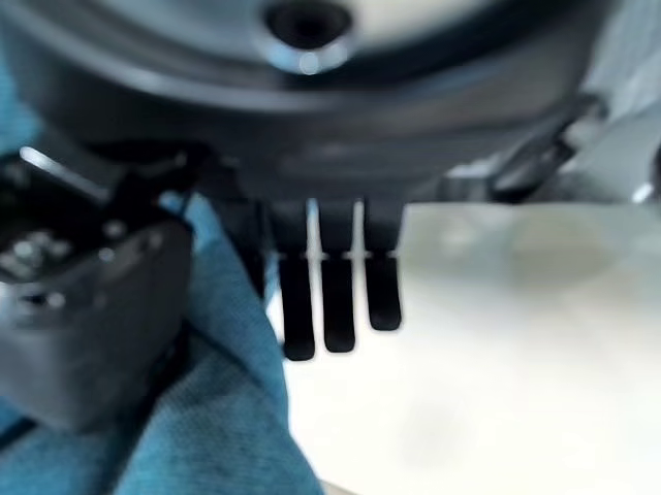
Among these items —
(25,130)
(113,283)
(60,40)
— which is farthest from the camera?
(25,130)

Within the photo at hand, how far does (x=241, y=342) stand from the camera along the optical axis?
10.5 centimetres

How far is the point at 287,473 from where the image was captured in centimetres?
10.4

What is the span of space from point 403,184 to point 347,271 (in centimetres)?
6.2

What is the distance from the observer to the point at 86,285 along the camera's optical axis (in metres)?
0.06

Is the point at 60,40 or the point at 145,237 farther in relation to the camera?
the point at 145,237

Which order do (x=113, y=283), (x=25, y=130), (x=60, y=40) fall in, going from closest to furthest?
(x=60, y=40), (x=113, y=283), (x=25, y=130)

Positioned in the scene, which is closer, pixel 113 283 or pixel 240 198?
pixel 113 283

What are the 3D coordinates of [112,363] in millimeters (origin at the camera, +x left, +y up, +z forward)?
(52, -25, 75)

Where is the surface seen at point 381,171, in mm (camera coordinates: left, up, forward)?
(-11, 18, 63)

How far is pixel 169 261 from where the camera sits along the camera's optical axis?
0.08m

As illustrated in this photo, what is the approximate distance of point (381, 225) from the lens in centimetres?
11.7

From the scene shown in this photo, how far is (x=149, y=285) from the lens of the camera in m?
0.07

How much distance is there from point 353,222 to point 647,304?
335 millimetres

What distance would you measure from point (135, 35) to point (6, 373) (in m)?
0.07

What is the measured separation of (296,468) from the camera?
10.8 cm

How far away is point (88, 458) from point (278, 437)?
0.178 feet

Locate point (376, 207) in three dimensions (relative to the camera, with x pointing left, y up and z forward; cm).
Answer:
(-1.6, 1.7, 10.7)

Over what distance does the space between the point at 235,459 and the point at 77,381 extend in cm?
5.2

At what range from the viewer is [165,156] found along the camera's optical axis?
0.211 feet

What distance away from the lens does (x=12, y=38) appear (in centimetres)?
4.1

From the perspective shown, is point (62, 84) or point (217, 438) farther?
point (217, 438)
